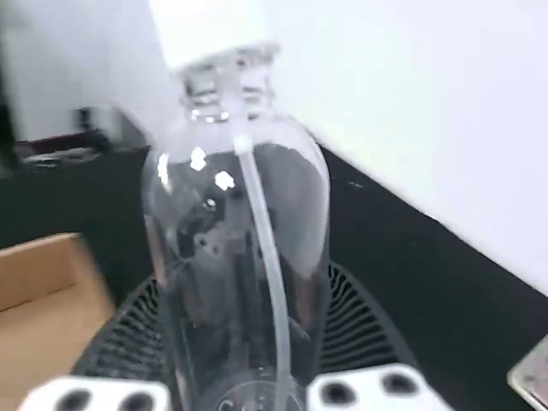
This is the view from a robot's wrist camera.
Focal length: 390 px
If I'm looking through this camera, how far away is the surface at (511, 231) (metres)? ~0.40 m.
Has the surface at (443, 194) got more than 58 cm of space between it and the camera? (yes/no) No.
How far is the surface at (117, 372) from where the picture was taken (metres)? ~0.08 m.
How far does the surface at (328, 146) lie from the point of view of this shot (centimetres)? ~54 cm.
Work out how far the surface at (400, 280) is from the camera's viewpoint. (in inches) ~13 in.
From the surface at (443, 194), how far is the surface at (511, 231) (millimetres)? ~76 mm.
